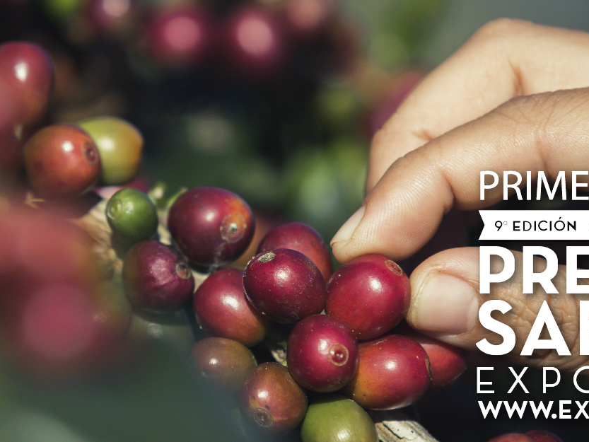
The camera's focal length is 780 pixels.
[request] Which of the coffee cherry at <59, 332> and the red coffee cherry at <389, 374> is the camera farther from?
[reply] red coffee cherry
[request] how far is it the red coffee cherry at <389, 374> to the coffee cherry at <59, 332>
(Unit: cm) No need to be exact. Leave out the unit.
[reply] 6
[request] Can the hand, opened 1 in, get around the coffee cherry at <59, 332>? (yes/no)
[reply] Yes
